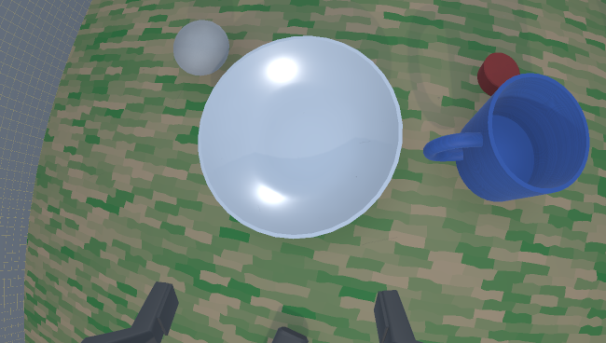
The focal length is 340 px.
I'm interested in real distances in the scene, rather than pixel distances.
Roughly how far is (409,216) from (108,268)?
327 millimetres

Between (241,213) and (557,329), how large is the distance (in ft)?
1.026

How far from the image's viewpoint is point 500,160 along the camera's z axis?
183 mm

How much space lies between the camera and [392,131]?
0.841ft

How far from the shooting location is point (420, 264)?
0.881 ft

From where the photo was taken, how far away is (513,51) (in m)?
0.275

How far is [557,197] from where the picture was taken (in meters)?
0.249

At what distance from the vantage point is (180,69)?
0.346 metres

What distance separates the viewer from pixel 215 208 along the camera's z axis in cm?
31.3

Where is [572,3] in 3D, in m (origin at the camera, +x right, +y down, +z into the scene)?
(0.310, -0.194, 0.265)

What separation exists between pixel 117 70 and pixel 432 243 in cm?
40.7

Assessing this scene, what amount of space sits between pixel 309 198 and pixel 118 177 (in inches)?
8.73

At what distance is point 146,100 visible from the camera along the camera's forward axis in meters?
0.350

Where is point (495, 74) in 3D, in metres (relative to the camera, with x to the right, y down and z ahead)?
(0.169, -0.086, 0.254)
